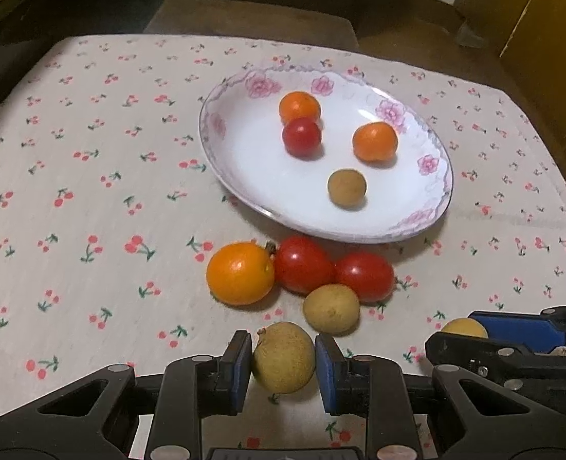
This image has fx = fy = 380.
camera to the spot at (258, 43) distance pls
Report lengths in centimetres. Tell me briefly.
Roughly 39.1 cm from the viewpoint.
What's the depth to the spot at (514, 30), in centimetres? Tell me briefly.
91.2 cm, roughly.
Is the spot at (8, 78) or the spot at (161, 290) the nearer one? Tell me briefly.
The spot at (161, 290) is closest.
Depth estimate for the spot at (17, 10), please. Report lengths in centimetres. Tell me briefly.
About 28.0 cm from the camera.
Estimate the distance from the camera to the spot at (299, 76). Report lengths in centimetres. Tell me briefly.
It's 31.4 cm away.
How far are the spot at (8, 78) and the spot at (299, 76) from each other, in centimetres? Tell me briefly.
About 28.1 cm apart.
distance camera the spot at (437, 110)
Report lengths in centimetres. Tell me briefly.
It's roughly 37.8 cm from the lens.
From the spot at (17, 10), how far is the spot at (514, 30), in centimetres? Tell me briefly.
Around 123.2 cm, point to point.
